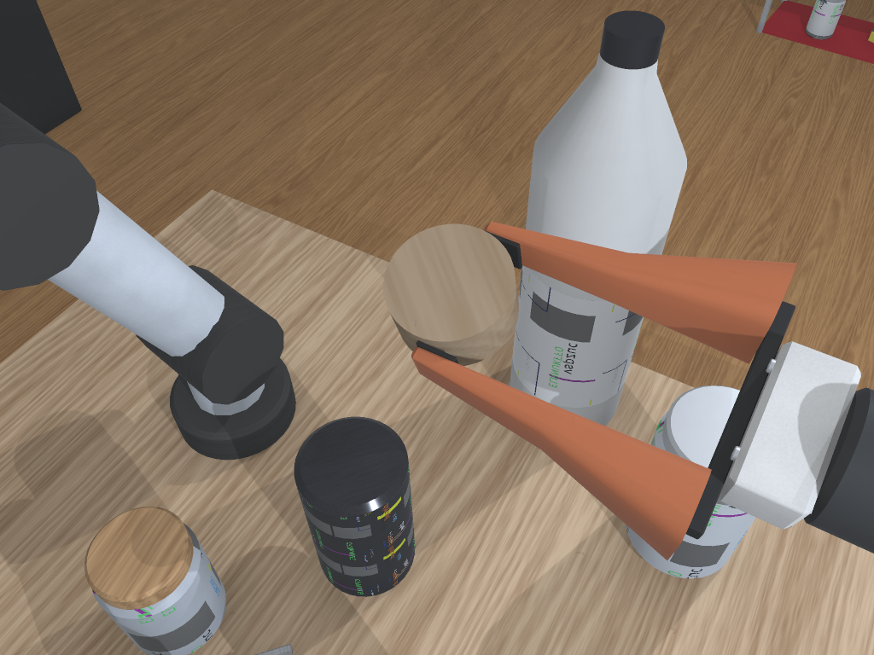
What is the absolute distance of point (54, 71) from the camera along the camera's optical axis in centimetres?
184.5

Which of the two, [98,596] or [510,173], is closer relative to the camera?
[98,596]

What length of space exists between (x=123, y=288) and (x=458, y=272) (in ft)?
0.73

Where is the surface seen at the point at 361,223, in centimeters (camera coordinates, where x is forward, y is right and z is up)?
(165.8, -16.5, 22.6)

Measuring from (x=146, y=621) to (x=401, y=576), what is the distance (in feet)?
0.52

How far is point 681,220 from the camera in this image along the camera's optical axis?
165.2 cm

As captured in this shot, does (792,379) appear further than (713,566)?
No

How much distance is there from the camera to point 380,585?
0.49 m

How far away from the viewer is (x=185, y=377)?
0.51m

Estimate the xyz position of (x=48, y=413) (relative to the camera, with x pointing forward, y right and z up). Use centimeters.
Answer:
(60.8, -31.1, -6.9)

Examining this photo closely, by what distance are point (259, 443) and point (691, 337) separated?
1.216ft

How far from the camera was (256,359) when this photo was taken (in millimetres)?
525

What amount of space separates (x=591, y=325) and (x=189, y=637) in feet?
1.04

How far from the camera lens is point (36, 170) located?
12.68 inches

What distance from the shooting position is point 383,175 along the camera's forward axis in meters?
1.77

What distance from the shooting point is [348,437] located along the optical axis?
446mm

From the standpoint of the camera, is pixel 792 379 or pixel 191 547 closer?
pixel 792 379

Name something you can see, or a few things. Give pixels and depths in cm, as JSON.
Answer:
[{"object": "cylinder", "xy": [453, 292], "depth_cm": 28.7}, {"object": "bottle", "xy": [602, 199], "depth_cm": 41.2}]
